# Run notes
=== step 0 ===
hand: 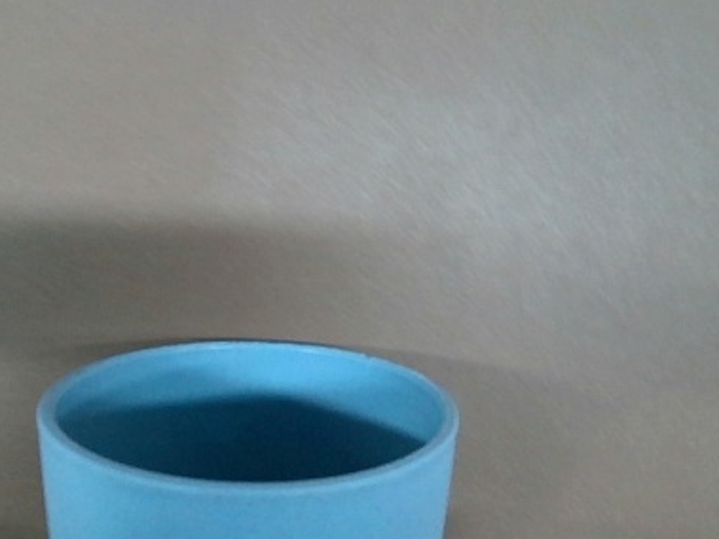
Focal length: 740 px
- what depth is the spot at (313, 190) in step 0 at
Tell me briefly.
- About 6.7 inches.
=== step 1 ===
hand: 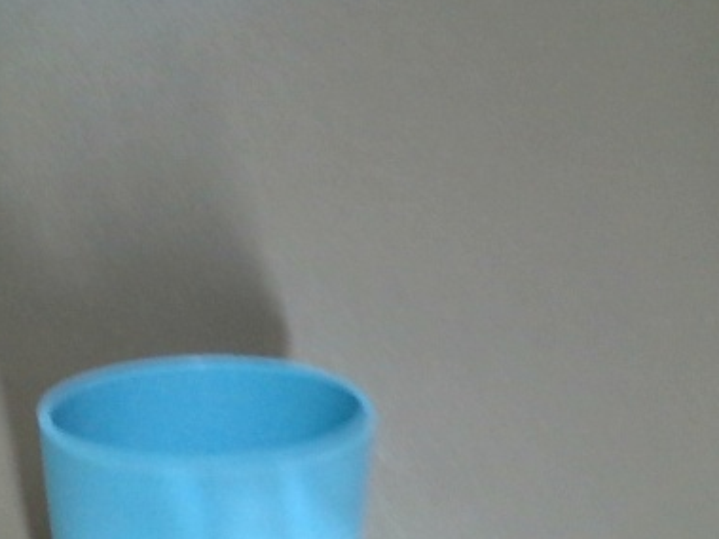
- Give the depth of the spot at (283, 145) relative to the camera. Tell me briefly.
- 7.9 inches from the camera.
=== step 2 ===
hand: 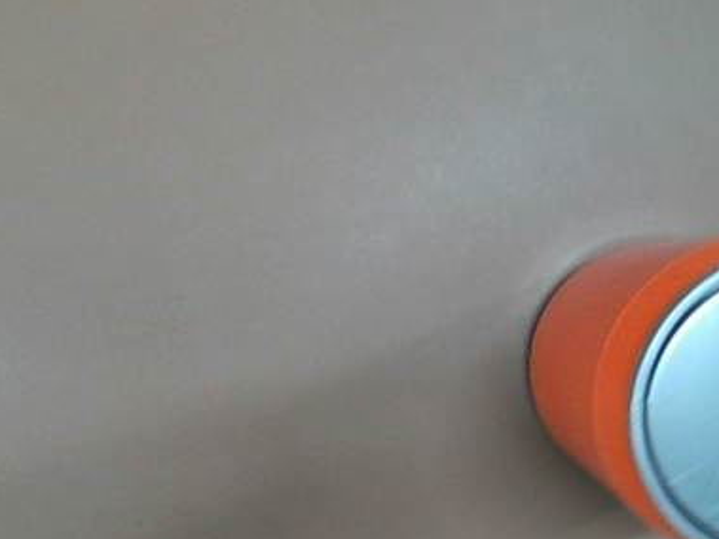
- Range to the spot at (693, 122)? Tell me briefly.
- Its depth is about 22.2 inches.
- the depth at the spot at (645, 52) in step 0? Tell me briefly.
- The spot at (645, 52) in step 0 sits about 6.9 inches away.
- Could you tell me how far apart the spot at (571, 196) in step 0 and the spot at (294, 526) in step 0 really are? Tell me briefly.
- 4.2 inches
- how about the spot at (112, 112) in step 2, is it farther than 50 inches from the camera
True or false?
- False.
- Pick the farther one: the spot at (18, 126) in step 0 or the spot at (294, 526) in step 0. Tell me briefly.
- My answer is the spot at (18, 126) in step 0.
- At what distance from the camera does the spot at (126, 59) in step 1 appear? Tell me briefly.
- Somewhere near 7.4 inches.
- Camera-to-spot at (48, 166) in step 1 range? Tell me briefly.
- I'd estimate 7.2 inches.
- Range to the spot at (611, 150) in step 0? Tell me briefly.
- 6.9 inches or so.
